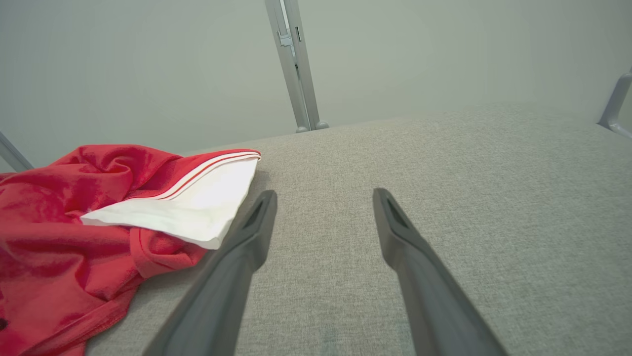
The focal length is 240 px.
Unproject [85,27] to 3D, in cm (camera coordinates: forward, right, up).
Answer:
(58.4, -58.3, 38.2)

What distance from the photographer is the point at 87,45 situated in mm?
607

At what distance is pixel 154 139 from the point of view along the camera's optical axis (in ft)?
2.520

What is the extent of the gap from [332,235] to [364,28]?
600 mm

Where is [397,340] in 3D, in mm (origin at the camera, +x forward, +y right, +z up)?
(144, 50, -98)

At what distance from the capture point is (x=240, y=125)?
2.467 feet

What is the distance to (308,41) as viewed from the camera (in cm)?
63.2

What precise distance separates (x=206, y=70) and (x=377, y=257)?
683mm

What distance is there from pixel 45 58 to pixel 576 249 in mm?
1090

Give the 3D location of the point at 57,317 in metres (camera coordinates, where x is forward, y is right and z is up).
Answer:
(0.169, -0.191, -0.104)

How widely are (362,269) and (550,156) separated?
24.3cm

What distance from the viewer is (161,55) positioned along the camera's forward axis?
0.632 m

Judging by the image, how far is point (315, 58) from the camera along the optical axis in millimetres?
656

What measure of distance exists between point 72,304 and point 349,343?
0.207 metres

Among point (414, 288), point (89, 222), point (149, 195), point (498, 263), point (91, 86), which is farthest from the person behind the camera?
point (91, 86)

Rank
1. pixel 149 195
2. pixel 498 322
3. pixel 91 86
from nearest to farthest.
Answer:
pixel 498 322 < pixel 149 195 < pixel 91 86

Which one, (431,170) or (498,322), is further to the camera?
(431,170)

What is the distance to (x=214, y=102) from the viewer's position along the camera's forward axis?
0.710 meters

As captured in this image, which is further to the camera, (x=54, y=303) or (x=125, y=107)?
(x=125, y=107)

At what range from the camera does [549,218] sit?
18.8cm

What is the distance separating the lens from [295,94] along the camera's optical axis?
705 millimetres

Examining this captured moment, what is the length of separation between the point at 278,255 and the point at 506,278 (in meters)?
0.165

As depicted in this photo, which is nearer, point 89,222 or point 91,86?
point 89,222
